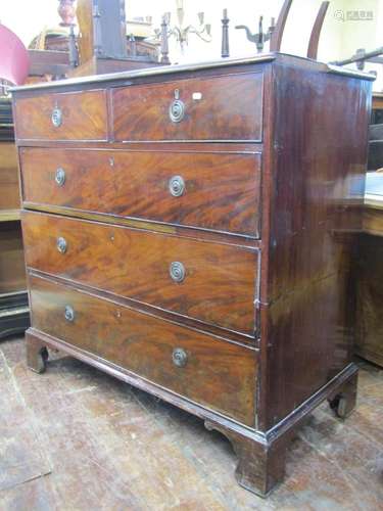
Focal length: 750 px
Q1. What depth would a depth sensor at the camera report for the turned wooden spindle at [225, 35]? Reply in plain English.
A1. The depth is 9.0 ft.

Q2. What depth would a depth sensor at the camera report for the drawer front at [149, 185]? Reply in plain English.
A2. The depth is 8.7 ft.

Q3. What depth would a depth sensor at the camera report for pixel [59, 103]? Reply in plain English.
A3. The depth is 9.6 ft.

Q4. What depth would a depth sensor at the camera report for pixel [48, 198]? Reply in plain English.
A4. The depth is 10.2 ft.

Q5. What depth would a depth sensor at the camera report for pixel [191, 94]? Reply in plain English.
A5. The depth is 8.1 ft.

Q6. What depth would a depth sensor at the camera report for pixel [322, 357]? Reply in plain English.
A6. The depth is 9.1 ft.

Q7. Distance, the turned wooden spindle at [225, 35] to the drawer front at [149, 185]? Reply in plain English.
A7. Straight line: 2.1 ft.

